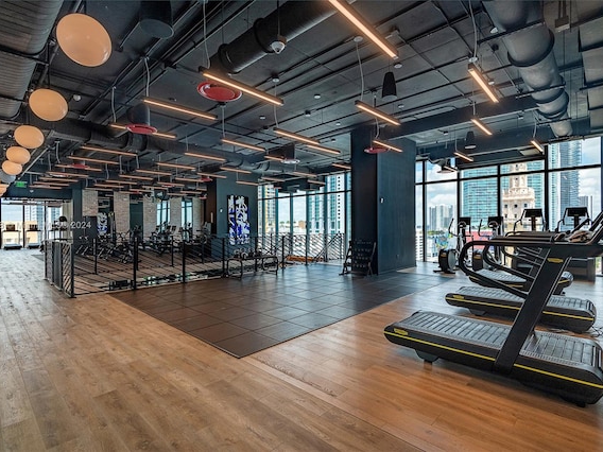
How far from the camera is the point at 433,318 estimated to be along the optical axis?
3693 millimetres

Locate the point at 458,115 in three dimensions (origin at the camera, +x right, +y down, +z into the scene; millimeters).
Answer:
(3719, -2638, 7773)

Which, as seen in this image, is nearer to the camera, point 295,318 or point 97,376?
point 97,376

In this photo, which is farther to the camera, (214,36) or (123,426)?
(214,36)

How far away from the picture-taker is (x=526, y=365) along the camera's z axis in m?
2.67

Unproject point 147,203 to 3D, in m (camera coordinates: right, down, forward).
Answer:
(-10.12, -1.49, 20.97)

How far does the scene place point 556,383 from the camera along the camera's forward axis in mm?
2501

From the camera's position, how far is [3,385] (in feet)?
9.14

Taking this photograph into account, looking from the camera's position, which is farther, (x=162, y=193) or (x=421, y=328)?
(x=162, y=193)

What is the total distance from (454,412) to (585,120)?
9.92 metres

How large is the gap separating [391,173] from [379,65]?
4.30m

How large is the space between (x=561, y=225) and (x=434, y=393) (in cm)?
788

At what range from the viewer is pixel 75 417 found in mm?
2324

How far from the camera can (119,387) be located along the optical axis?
2.75 metres

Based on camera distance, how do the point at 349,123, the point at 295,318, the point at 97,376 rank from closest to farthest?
1. the point at 97,376
2. the point at 295,318
3. the point at 349,123

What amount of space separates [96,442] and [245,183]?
12900 mm

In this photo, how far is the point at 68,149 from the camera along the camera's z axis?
11.0 metres

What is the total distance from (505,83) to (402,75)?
7.27ft

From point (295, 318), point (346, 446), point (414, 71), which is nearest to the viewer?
point (346, 446)

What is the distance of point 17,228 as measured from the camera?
20.5m

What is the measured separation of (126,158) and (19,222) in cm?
1395

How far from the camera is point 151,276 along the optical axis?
851 centimetres

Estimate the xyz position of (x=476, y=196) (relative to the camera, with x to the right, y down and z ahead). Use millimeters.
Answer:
(6060, -1013, 11368)
